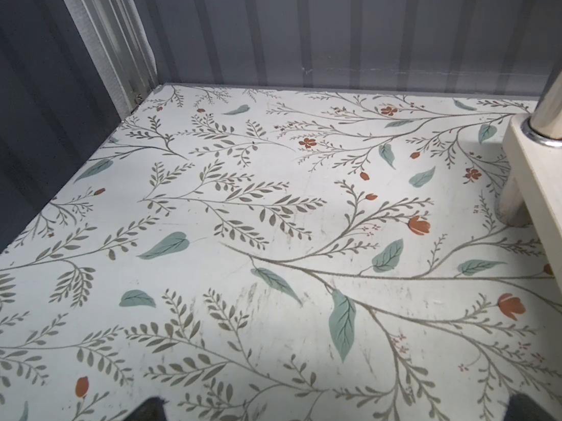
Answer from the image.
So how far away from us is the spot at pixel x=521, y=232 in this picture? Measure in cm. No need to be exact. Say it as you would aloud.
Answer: Twenty-one centimetres
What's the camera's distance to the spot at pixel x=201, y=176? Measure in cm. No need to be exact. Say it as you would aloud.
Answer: Thirty centimetres
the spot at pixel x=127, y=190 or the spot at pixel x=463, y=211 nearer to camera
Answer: The spot at pixel x=463, y=211
